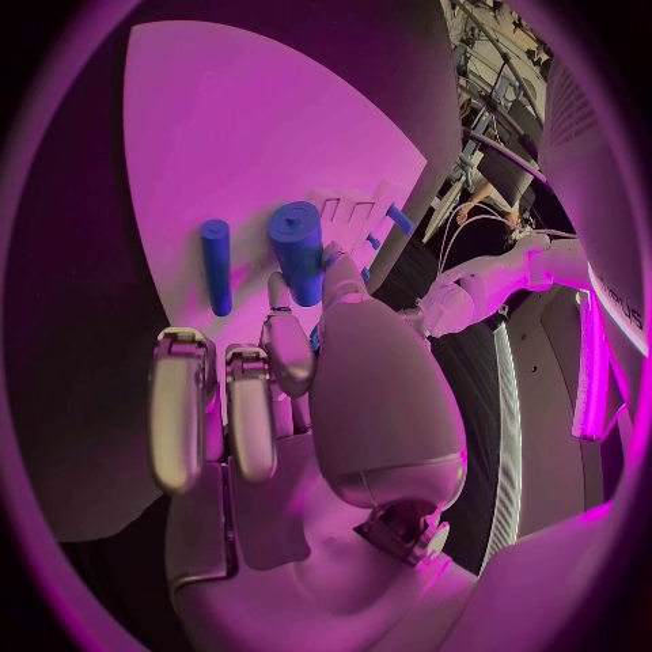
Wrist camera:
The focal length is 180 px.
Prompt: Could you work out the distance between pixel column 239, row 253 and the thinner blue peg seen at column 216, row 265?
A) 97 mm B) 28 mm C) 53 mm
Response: B

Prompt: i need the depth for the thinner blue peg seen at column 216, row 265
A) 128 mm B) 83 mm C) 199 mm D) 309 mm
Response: B

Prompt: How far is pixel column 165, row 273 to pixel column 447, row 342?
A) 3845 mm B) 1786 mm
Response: B

